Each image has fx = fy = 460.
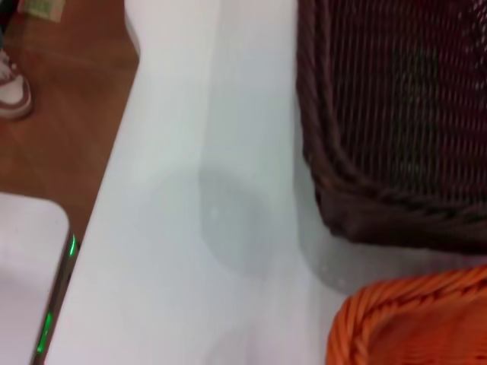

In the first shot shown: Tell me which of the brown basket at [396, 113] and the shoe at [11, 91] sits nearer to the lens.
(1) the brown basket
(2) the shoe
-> 1
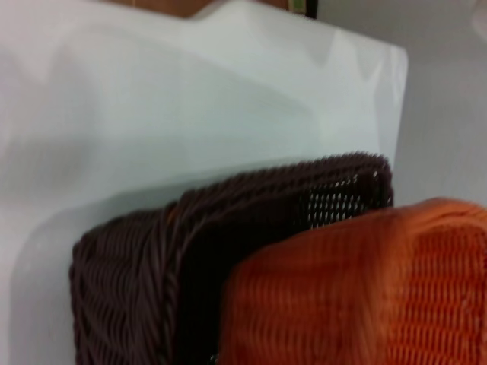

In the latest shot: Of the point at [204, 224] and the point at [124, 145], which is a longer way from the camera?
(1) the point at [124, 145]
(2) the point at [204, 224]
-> 1
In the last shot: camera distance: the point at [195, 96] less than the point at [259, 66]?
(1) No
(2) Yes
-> 2
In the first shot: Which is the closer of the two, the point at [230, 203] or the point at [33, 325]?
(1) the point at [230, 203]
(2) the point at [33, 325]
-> 1
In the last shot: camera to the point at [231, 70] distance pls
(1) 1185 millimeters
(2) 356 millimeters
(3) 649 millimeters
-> 2
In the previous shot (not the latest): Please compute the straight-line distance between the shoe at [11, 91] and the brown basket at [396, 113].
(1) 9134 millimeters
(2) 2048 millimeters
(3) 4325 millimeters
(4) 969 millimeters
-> 4
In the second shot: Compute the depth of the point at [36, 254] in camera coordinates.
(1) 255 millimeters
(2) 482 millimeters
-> 1
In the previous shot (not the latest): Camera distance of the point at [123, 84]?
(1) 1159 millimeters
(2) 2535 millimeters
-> 1
